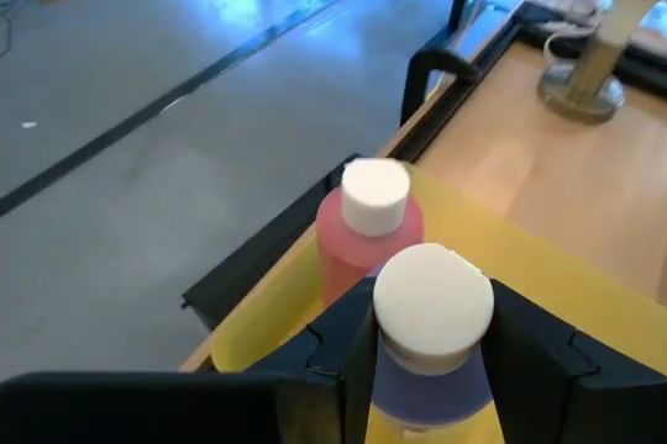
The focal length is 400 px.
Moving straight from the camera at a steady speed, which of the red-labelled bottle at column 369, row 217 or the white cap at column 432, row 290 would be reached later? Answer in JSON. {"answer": "the red-labelled bottle"}
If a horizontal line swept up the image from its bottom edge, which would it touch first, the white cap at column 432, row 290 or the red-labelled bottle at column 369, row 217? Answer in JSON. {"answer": "the white cap"}
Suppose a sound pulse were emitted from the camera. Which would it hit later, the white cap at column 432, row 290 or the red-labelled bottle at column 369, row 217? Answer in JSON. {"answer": "the red-labelled bottle"}
